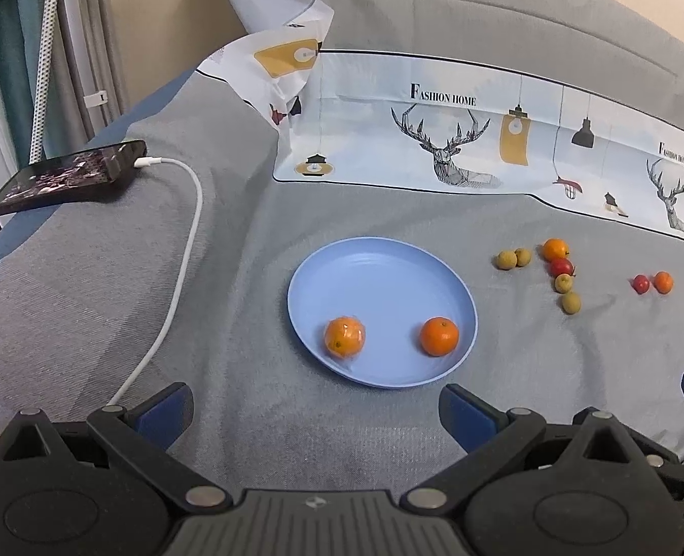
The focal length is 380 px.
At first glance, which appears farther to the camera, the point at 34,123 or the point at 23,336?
the point at 34,123

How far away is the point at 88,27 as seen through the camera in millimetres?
585

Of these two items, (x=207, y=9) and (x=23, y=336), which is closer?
(x=23, y=336)

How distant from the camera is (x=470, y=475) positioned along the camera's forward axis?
0.066 metres

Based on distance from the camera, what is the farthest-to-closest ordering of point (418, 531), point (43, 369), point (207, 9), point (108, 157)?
point (207, 9) → point (108, 157) → point (43, 369) → point (418, 531)

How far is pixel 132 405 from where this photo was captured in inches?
7.75

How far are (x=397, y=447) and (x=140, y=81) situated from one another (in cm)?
103.2

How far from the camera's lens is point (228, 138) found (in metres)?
0.395

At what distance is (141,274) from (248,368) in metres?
0.147

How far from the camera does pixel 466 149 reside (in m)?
0.676

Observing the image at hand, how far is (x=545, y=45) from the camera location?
21.55 inches

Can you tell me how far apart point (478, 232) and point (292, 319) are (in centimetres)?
31.9

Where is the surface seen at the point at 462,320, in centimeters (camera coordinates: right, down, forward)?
(13.0, 4.4, 39.0)

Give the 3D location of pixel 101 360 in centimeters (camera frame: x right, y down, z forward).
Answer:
(-14.0, 4.8, 18.4)

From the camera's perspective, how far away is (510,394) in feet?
1.118

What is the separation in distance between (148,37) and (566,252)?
3.340 ft

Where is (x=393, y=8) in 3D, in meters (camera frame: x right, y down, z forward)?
(0.098, -0.480, 0.542)

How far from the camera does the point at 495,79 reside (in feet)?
1.978

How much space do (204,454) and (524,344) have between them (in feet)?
1.142

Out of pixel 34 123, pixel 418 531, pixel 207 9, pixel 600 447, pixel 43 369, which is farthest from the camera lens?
pixel 207 9

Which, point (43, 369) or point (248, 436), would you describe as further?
point (248, 436)

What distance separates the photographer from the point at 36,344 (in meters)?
0.161

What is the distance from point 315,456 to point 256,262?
0.805 feet
